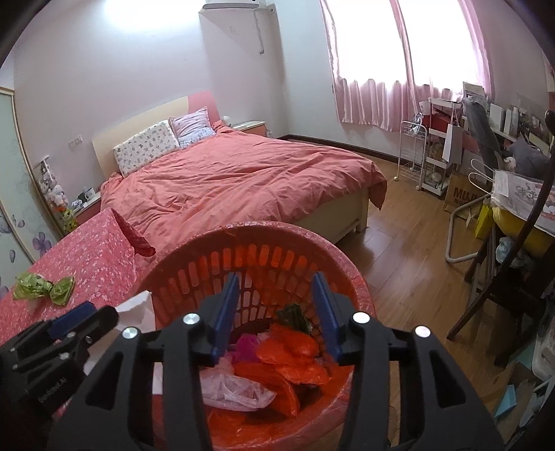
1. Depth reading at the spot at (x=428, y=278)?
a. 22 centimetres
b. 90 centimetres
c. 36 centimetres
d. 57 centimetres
b.
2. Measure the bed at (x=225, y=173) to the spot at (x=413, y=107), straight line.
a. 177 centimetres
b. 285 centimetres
a.
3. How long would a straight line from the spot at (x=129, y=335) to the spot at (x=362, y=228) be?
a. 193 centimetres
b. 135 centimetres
b.
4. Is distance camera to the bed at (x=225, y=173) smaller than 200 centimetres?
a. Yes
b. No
a.
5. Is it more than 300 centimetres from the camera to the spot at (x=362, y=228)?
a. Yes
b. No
b.
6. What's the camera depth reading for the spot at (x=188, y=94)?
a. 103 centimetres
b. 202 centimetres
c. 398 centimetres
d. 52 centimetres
b.
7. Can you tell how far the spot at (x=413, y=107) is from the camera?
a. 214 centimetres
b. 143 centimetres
b.
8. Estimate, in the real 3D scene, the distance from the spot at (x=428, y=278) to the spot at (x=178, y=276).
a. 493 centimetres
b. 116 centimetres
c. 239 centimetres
b.
